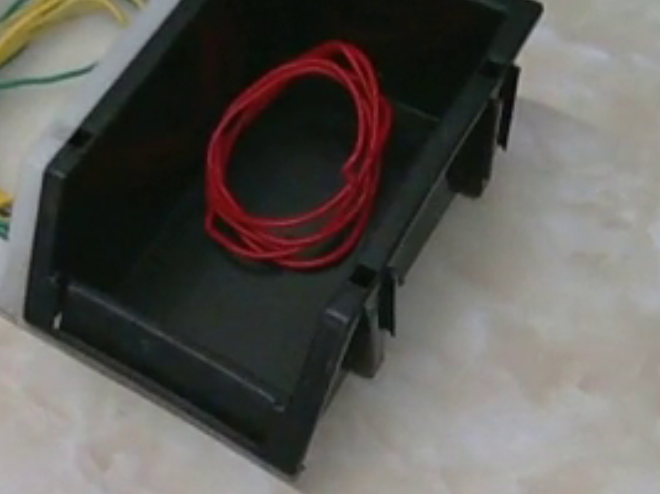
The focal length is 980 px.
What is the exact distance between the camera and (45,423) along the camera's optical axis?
1.209ft

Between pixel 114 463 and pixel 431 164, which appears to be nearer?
pixel 431 164

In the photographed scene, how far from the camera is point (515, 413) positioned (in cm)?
36.0

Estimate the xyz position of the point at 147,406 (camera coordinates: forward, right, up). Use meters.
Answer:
(0.370, -0.071, -0.062)

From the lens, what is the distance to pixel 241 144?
42.0 centimetres

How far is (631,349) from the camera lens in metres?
0.370

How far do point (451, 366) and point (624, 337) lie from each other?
65 millimetres

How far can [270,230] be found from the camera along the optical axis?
393 millimetres

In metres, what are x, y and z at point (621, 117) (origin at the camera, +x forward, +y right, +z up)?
(0.420, 0.121, 0.054)

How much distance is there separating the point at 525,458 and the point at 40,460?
18.0cm

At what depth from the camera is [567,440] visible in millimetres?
354

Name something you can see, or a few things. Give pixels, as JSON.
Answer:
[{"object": "red wire coil", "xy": [300, 156]}, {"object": "black bin", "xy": [438, 95]}]

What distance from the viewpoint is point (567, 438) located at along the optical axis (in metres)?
0.355

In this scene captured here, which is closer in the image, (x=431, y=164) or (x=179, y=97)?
(x=431, y=164)

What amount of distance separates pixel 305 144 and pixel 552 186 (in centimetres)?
10.3

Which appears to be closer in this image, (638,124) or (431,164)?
(431,164)

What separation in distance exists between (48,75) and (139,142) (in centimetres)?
10.8

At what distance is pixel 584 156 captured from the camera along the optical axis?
41.2cm
